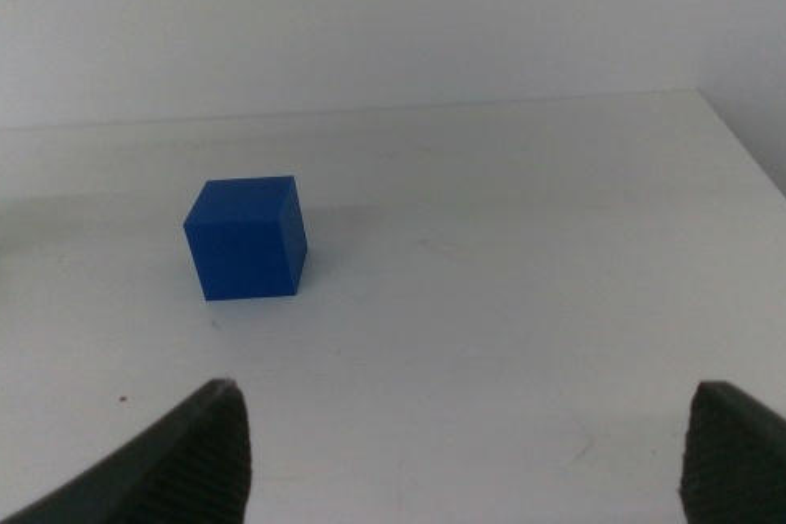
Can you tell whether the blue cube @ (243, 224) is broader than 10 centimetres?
No.

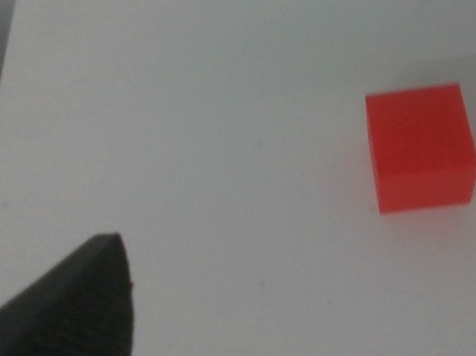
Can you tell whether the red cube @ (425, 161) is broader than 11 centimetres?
No.

